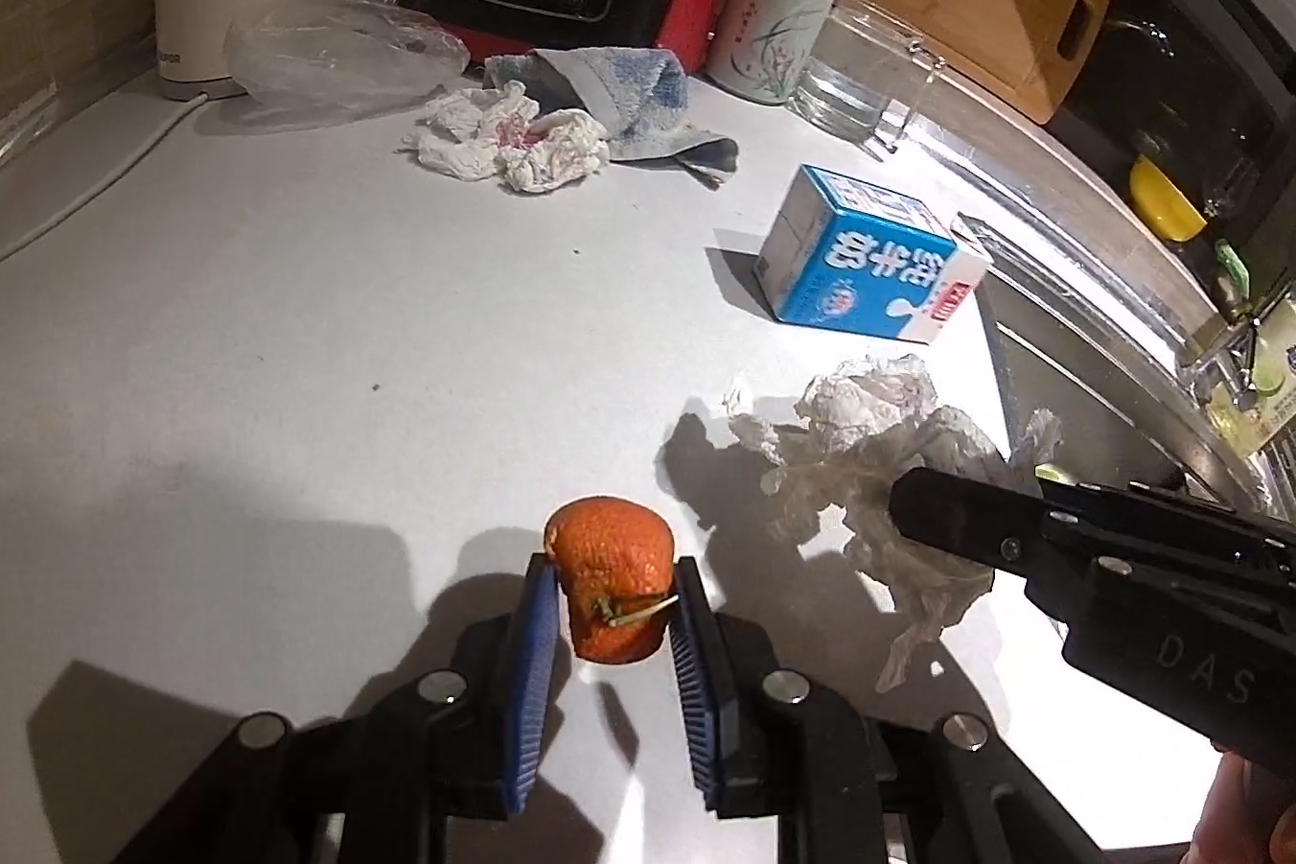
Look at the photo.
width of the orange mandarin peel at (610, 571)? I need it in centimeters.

2.2

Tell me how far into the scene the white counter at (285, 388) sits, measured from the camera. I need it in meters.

0.184

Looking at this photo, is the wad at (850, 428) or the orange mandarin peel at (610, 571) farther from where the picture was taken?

wad

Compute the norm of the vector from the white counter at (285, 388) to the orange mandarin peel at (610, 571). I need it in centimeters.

14.1

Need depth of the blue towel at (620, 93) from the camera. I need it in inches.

11.8

